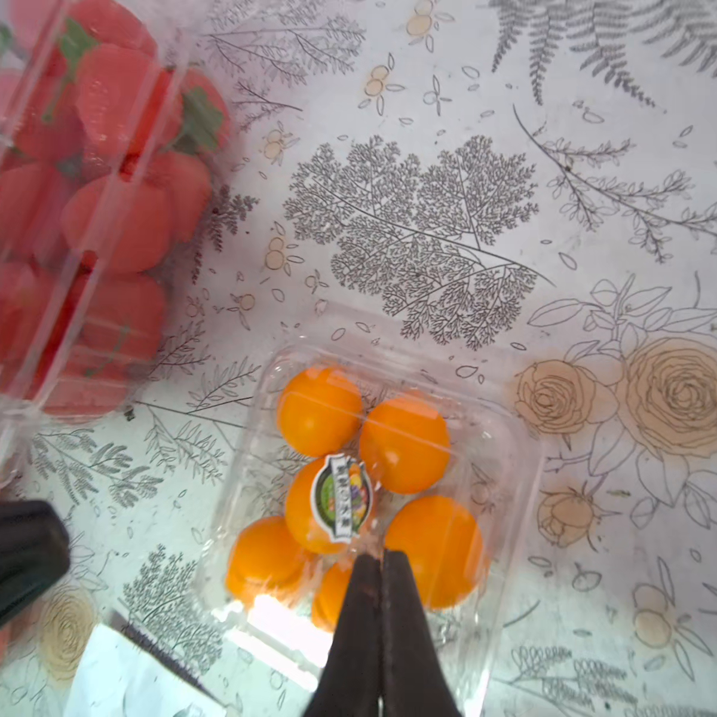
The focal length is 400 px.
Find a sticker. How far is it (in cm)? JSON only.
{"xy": [339, 489], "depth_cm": 12.9}
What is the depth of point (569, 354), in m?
0.154
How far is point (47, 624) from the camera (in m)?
0.203
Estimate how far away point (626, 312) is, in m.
0.151
